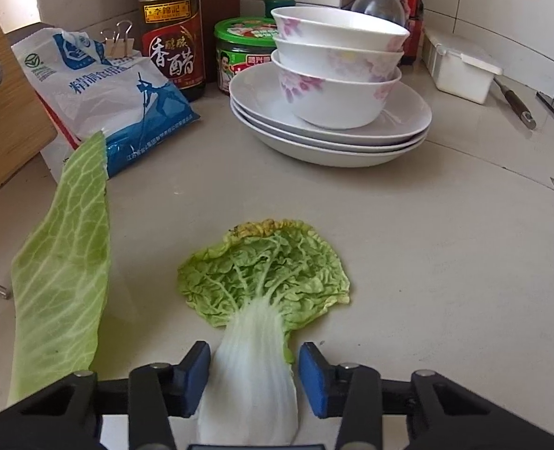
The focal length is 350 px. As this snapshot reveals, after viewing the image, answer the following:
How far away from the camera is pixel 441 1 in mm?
648

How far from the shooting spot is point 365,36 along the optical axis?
0.215 metres

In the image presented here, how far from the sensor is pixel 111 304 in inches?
7.00

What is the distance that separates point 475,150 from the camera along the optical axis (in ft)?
1.134

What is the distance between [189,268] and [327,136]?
12.9cm

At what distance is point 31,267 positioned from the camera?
0.161m

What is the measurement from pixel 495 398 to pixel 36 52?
40.5 centimetres

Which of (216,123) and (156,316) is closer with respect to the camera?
(156,316)

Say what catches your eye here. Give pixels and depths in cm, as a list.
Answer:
- beige counter (448,281): 20.5 cm
- vinegar bottle (170,22): 30.4 cm
- long pale green cabbage leaf (63,275): 16.3 cm
- salt bag (110,93): 25.5 cm
- napa cabbage leaf (264,271): 18.3 cm

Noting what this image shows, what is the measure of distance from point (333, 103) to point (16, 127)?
23.2cm

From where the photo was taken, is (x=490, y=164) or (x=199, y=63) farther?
(x=199, y=63)

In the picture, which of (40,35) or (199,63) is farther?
(199,63)

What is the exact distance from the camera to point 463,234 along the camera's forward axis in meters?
0.239

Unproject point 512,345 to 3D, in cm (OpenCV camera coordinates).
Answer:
(14.7, 6.8, 17.1)

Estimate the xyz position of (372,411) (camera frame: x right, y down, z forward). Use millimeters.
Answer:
(24, 44, 73)

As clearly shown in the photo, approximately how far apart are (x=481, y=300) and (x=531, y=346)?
0.157ft

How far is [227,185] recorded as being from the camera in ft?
0.855

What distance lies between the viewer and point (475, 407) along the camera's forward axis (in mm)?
69
